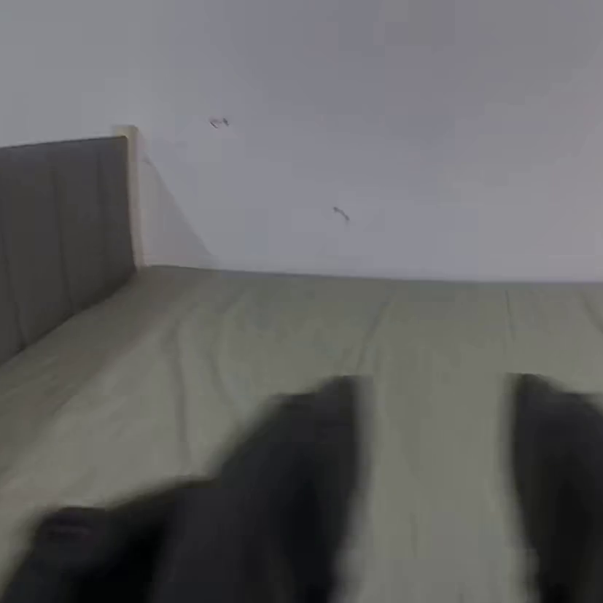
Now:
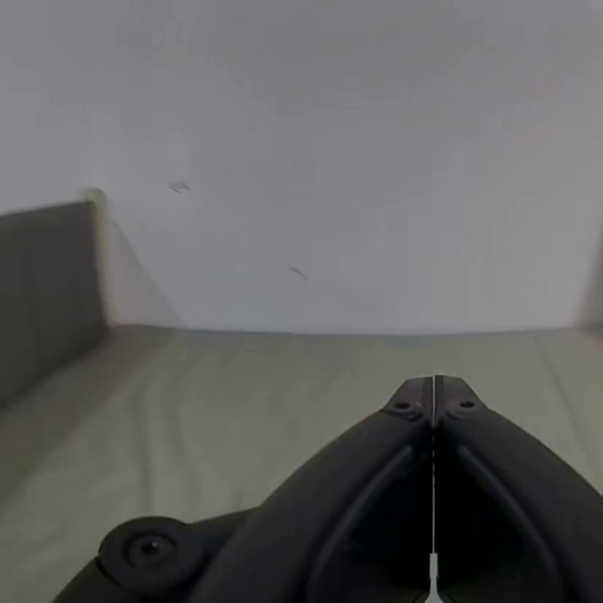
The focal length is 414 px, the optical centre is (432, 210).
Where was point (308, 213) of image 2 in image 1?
[354, 152]
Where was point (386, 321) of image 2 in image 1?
[427, 266]
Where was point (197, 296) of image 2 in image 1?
[232, 236]
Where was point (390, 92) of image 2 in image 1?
[442, 33]
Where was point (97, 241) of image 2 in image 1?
[129, 179]
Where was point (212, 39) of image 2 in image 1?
out of view
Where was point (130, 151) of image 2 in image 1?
[167, 87]
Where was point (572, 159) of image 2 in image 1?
out of view
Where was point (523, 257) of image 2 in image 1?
[568, 208]
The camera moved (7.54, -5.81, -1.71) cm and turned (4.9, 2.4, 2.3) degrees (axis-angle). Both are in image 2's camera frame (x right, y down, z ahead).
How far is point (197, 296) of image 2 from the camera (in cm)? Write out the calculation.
Match in image 1: (232, 236)
Lens distortion: too large to triangulate
Depth by eye ≈ 101.3 cm
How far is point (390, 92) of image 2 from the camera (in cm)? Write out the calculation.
Match in image 1: (442, 33)
Lens distortion: too large to triangulate
Depth by eye ≈ 105.1 cm
